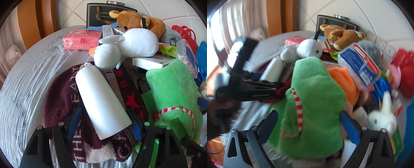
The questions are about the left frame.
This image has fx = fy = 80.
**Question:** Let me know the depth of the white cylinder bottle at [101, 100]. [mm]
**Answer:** That's 88 millimetres.

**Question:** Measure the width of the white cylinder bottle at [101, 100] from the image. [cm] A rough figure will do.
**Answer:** The white cylinder bottle at [101, 100]: about 4 centimetres.

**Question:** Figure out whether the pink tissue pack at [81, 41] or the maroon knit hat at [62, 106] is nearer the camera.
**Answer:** The maroon knit hat is closer.

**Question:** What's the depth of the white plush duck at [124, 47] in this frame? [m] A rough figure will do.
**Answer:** Maybe 0.12 metres.

